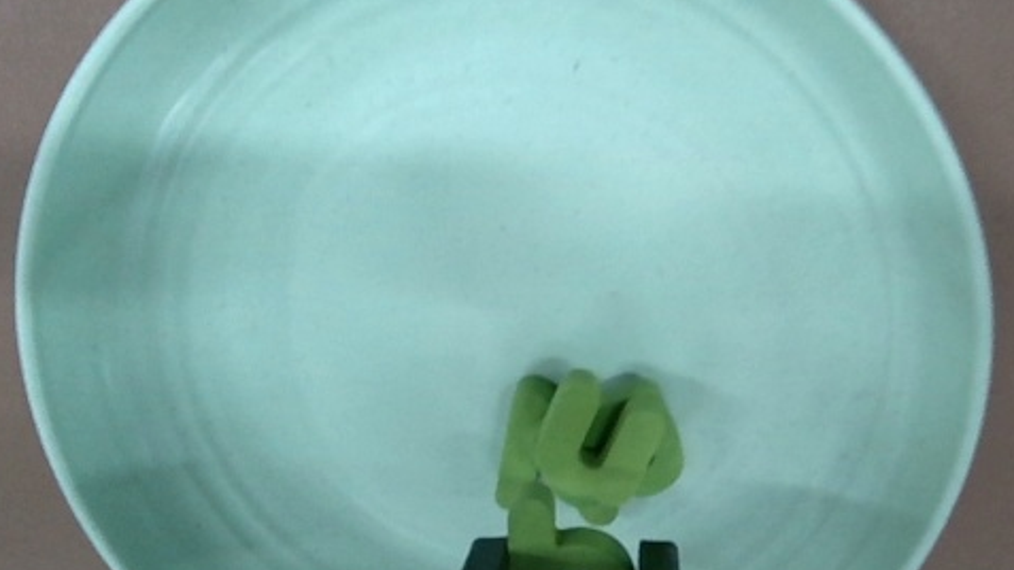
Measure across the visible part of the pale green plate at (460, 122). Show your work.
Real size: about 18.9 cm
Edges: (20, 257), (985, 262)
Size in the image = sqrt((985 - 20)^2 + (262 - 257)^2) = 965 px
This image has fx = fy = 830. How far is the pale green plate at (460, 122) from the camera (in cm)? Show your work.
Distance = focal length * real size / size in the image = 830 * 18.9 / 965 = 16.3 cm
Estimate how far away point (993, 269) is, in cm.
18.7
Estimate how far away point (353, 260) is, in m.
0.184
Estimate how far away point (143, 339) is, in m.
0.181
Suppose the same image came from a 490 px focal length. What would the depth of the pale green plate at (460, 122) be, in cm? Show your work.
Distance = focal length * real size / size in the image = 490 * 18.9 / 965 = 9.6 cm
